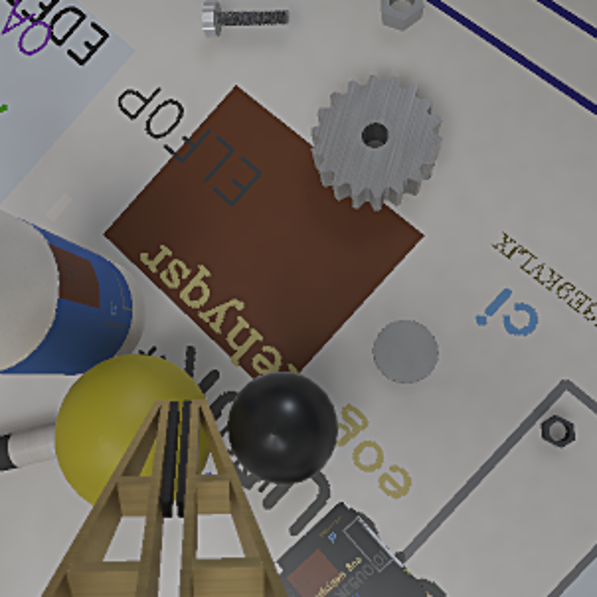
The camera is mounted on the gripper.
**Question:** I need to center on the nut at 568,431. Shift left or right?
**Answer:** right

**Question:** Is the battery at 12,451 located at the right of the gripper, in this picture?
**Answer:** nope

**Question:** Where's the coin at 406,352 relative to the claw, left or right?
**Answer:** right

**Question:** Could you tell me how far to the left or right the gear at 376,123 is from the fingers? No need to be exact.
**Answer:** 7 cm right

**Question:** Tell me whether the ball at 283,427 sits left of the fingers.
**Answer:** nope

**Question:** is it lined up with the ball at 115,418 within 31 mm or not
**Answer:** nope

